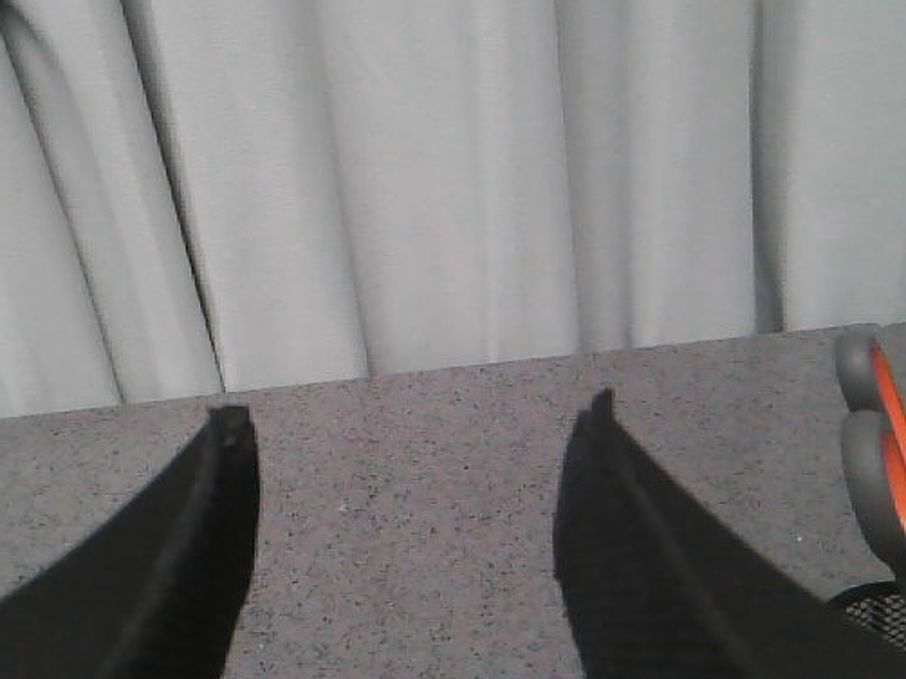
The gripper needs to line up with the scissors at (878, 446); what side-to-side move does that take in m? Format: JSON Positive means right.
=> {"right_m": 0.143}
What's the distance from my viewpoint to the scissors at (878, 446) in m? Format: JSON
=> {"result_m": 0.273}
